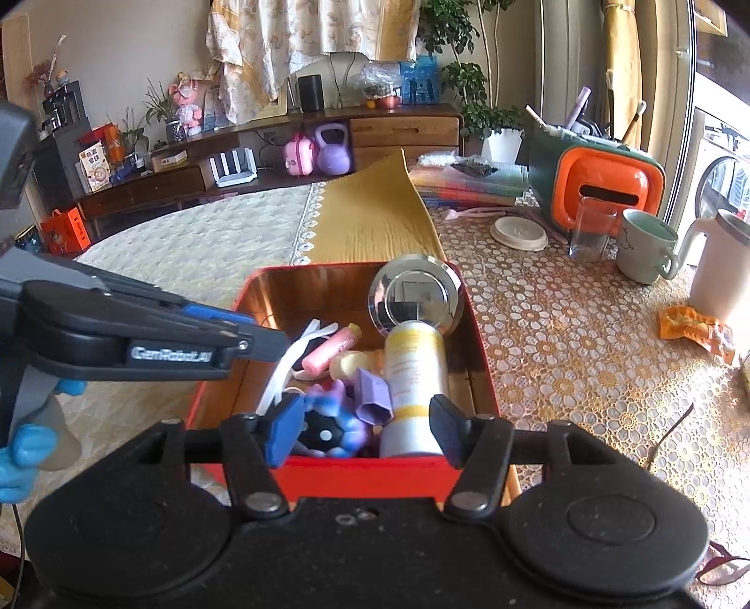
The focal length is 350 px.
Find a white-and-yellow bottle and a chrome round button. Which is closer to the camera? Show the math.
White-and-yellow bottle: pixel (415, 375), depth ≈ 21.4 cm
Chrome round button: pixel (415, 293), depth ≈ 26.6 cm
Compare the depths: 21.4 < 26.6
Closer: white-and-yellow bottle
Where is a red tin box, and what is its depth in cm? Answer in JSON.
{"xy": [366, 473], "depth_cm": 16.4}
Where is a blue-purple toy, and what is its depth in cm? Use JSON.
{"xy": [338, 427], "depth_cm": 18.9}
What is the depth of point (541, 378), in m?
0.267
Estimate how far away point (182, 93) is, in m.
1.509
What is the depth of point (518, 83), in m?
1.307
